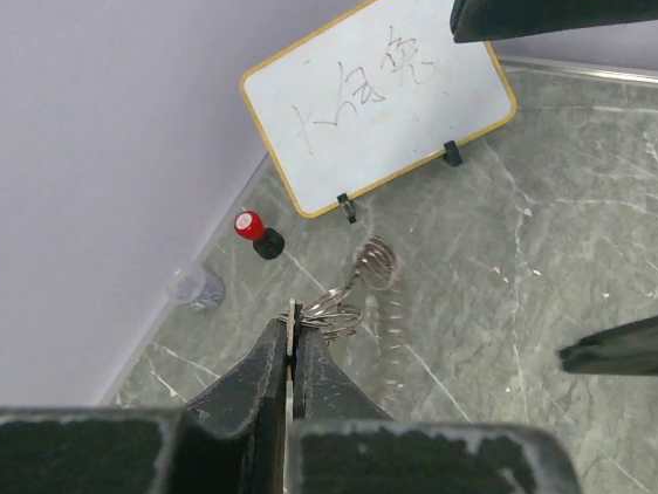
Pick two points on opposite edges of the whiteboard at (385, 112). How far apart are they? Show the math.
Physical span ≈ 20.8 cm
Edge pixels: (339, 19), (412, 166)
Span in pixels = sqrt((412 - 339)^2 + (166 - 19)^2) = 164 px
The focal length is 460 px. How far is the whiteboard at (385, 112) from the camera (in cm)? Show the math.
Depth = focal length * physical span / span in pixels = 460 * 20.8 / 164 = 58.3 cm
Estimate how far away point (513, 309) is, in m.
0.480
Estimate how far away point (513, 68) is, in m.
0.619
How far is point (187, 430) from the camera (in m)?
0.040
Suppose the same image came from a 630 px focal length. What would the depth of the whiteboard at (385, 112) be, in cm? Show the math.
Depth = focal length * physical span / span in pixels = 630 * 20.8 / 164 = 79.9 cm
